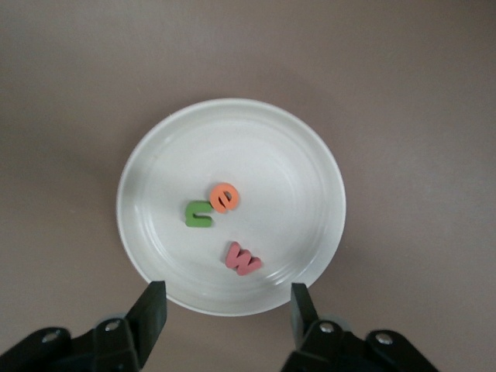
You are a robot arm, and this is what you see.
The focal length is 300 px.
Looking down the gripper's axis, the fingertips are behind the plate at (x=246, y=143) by 11.3 cm.
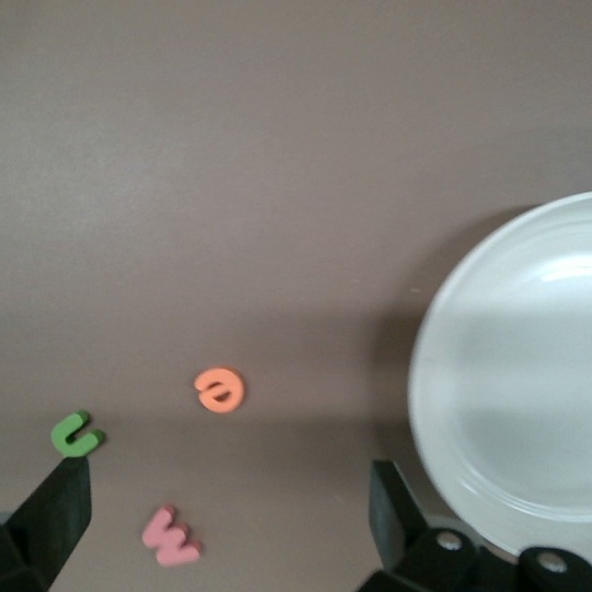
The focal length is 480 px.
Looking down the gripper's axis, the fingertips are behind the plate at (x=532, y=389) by 9.4 cm.
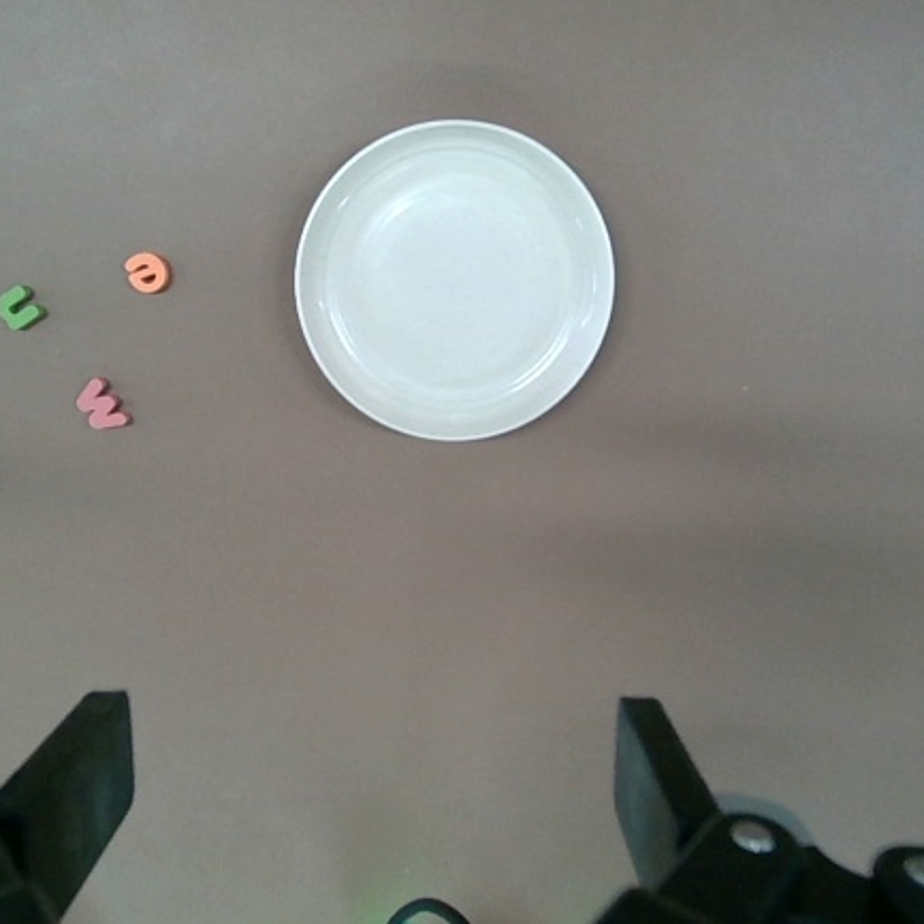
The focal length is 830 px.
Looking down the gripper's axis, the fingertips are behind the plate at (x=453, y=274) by 38.3 cm.
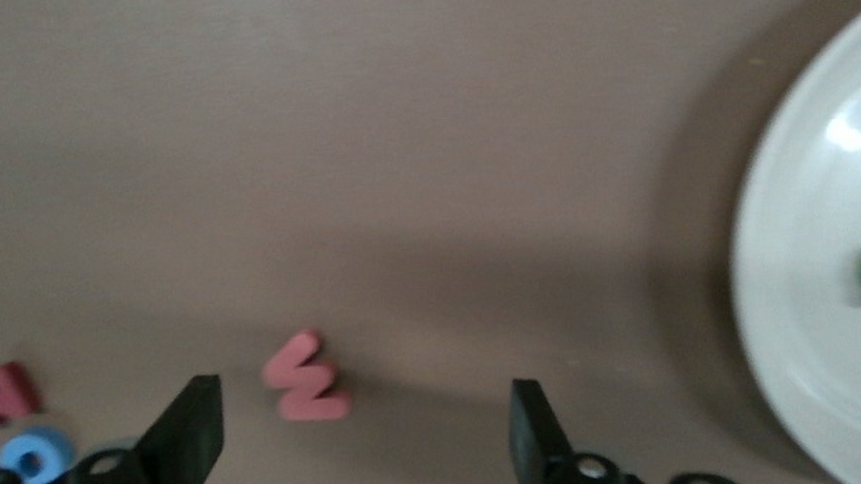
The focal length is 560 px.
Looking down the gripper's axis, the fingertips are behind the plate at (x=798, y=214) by 3.5 cm.
